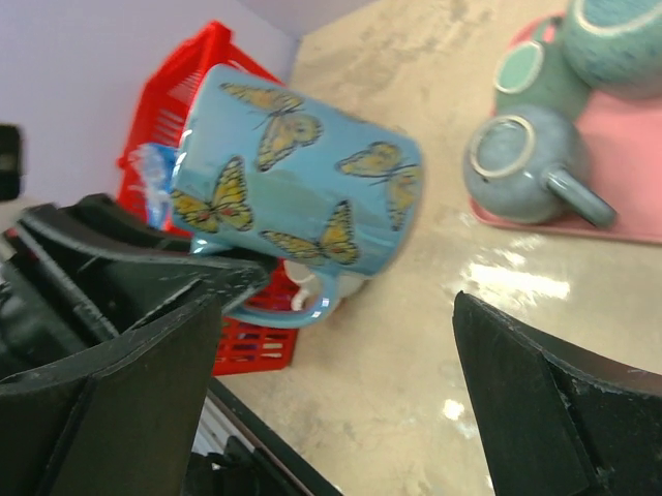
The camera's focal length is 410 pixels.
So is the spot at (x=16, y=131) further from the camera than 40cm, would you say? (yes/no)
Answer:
no
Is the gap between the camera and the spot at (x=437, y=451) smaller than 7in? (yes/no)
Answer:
no
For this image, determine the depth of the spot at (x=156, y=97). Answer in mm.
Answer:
695mm
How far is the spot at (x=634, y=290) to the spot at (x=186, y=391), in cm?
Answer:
33.5cm
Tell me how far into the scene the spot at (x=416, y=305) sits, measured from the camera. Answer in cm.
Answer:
46.3cm
